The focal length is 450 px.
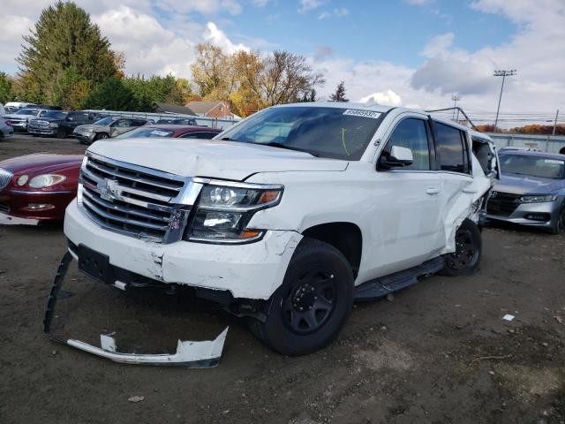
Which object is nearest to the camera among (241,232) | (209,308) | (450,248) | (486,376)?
(241,232)

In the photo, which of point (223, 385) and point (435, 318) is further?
point (435, 318)

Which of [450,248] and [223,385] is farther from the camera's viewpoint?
[450,248]

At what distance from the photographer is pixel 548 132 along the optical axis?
37.5m

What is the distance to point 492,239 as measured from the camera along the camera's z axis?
798cm

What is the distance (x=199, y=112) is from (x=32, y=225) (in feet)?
230

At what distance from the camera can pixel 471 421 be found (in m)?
2.62

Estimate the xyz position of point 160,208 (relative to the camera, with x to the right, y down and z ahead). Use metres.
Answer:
(-0.72, -0.02, 2.64)

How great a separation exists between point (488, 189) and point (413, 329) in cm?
255

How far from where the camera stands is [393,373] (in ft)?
10.1

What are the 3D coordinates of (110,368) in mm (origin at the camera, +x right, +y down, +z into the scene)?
(-1086, 991, 2828)

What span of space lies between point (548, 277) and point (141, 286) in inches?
212

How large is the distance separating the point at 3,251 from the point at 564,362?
557 centimetres

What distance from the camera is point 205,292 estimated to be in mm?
2646

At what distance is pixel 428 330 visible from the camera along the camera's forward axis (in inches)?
152

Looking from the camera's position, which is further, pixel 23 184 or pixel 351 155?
pixel 23 184

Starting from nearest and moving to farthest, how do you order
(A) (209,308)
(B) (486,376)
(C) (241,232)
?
(C) (241,232) < (B) (486,376) < (A) (209,308)

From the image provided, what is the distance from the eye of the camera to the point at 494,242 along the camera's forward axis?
7777mm

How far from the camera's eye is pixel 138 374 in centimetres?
279

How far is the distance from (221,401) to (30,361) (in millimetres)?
1276

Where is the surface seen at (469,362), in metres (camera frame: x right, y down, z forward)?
(1.40, 1.13, 3.34)

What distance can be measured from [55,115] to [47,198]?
25.0 meters

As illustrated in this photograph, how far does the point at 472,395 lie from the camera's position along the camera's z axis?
2.90 m
